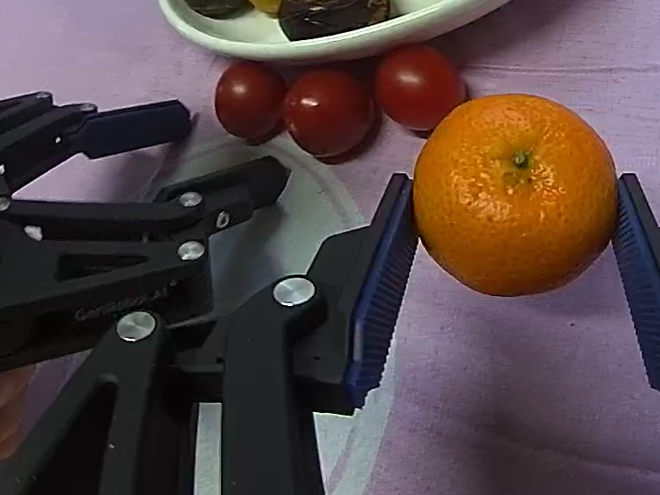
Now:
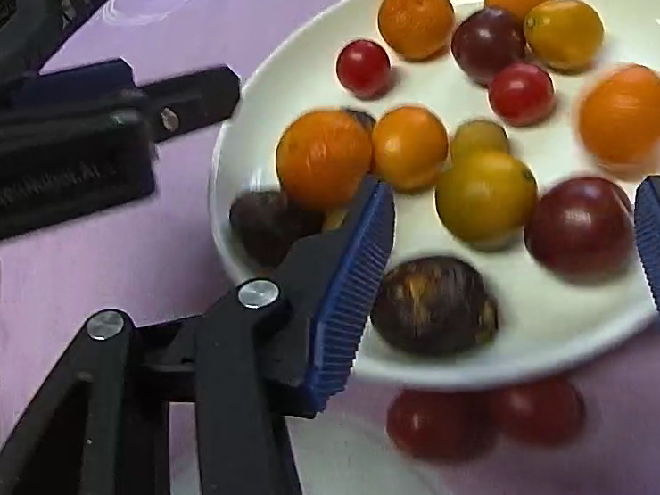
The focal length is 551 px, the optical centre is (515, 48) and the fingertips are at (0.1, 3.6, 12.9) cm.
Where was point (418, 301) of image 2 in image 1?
out of view
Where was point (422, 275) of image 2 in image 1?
out of view
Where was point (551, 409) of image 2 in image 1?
[442, 95]
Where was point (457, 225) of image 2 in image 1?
out of view
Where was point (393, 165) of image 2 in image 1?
out of view
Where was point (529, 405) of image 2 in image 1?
[419, 80]
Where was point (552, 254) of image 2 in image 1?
out of view
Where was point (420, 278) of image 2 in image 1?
out of view
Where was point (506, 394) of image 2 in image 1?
[393, 64]
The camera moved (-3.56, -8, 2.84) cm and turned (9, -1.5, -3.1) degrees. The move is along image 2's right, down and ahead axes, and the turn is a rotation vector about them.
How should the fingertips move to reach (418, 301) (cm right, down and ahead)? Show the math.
In image 1: out of view, so can't triangulate
Estimated depth: about 17.0 cm
Right of the camera: about -3.3 cm
Down from the camera: about 8.5 cm
From the fingertips = (right, down, depth) - fingertips = (-3.3, 8.5, 17.0) - (0.1, 3.6, 12.9) = (-3.4, 4.9, 4.1) cm
If I closed now, would that point be between the fingertips? no
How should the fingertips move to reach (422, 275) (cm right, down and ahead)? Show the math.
In image 1: out of view, so can't triangulate
Estimated depth: about 17.9 cm
Right of the camera: about -3.3 cm
Down from the camera: about 7.9 cm
From the fingertips = (right, down, depth) - fingertips = (-3.3, 7.9, 17.9) - (0.1, 3.6, 12.9) = (-3.4, 4.3, 5.0) cm
If I closed now, would that point be between the fingertips? no
